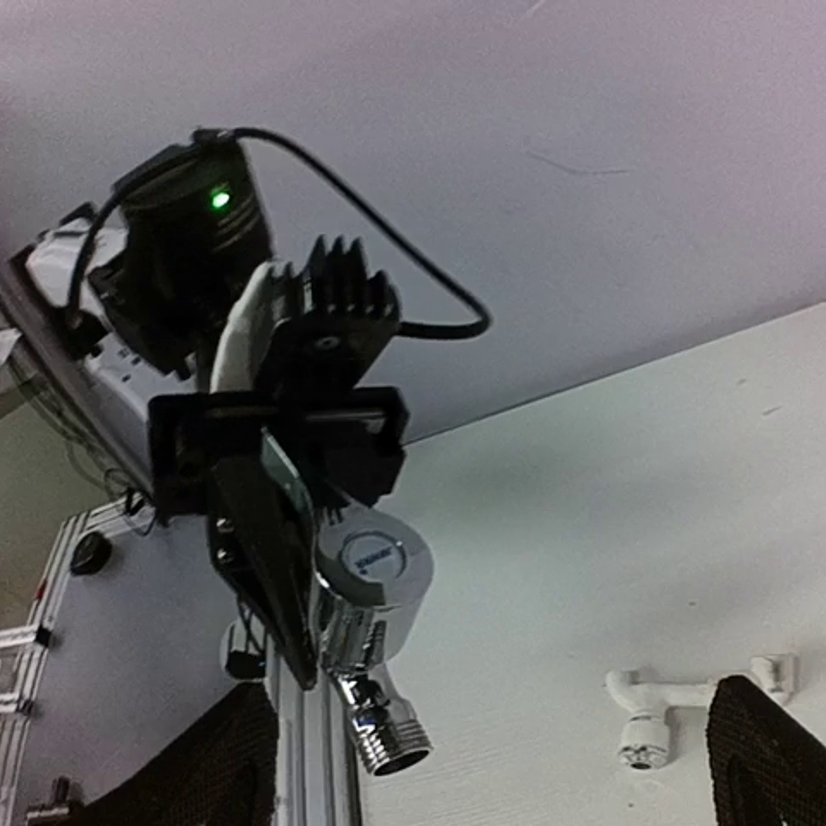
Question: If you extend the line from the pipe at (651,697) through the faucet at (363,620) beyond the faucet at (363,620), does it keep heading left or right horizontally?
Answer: left

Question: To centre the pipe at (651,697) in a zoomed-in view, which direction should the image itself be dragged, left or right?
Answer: left

